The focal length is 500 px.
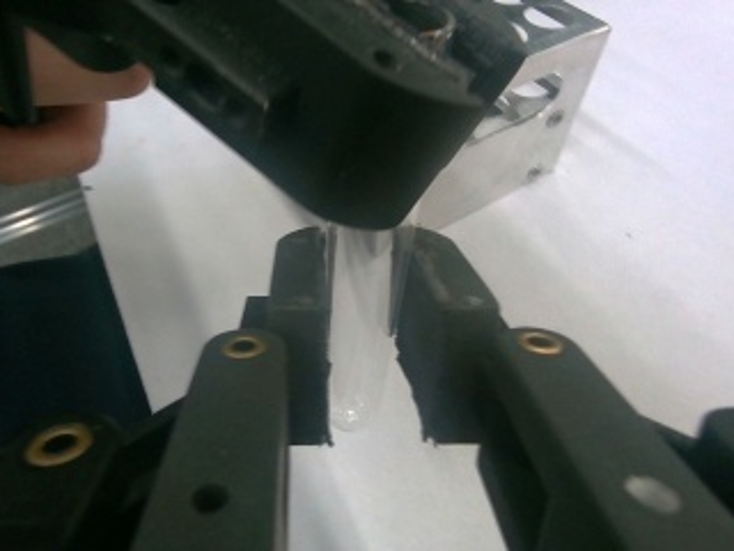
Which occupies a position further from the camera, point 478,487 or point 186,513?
point 478,487

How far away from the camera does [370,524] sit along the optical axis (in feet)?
0.524

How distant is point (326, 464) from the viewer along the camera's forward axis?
17.1cm

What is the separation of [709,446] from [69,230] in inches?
49.35

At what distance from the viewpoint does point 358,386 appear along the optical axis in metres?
0.105

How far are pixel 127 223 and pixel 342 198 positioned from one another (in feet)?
0.695

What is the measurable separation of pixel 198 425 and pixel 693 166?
275 mm

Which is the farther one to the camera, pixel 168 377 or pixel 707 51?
pixel 707 51

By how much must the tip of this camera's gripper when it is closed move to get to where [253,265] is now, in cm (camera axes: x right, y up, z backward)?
(-5.1, 1.1, -11.0)

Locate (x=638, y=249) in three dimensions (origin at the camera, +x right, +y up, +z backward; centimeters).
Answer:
(11.7, 1.1, -22.5)

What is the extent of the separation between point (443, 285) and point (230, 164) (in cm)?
21.0

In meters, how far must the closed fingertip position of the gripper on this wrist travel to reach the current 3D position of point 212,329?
0.112

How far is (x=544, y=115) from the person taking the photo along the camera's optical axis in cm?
21.4

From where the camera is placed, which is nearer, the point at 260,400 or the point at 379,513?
the point at 260,400

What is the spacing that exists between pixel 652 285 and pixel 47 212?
4.135 ft

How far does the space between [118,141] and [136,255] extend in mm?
92

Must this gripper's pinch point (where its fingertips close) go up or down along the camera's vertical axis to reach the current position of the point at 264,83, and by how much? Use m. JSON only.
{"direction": "up", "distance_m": 0.028}

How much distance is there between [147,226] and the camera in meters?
0.238

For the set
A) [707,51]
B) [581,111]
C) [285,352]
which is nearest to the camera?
[285,352]

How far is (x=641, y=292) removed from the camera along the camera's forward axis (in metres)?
0.211

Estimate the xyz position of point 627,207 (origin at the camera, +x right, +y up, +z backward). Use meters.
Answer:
(0.119, 0.031, -0.239)

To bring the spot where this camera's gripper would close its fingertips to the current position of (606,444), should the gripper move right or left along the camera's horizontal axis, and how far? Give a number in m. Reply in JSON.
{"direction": "right", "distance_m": 0.027}

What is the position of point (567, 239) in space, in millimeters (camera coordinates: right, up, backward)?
(88, 16, -229)

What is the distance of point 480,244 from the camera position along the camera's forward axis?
227 millimetres

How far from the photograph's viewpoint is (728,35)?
0.323 meters

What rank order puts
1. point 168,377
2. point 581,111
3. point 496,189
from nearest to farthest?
point 168,377, point 496,189, point 581,111

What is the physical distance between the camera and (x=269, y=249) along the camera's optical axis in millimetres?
228
